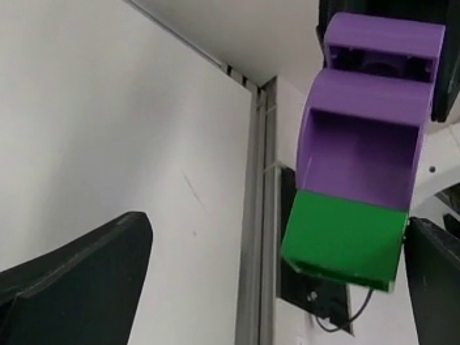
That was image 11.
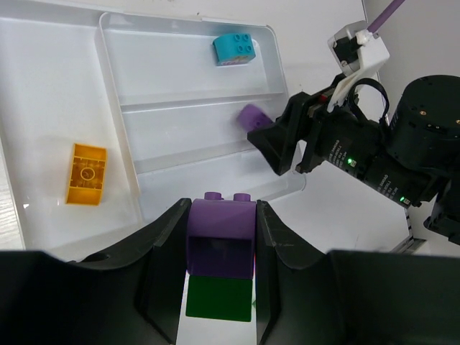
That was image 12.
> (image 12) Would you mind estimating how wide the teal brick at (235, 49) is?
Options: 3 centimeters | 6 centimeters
6 centimeters
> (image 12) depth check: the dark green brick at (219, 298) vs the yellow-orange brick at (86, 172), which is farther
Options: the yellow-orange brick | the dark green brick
the yellow-orange brick
